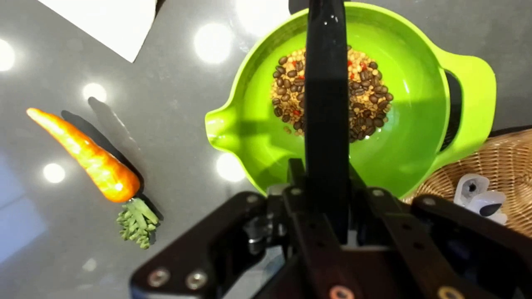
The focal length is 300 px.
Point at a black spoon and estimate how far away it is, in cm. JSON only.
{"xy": [327, 103], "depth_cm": 13.8}
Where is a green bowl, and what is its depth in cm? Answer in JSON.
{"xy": [415, 136], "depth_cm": 28.7}
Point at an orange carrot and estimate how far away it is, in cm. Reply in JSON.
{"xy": [100, 164], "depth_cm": 34.1}
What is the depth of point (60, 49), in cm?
35.2
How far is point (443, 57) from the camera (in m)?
0.23
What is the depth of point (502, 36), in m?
0.31
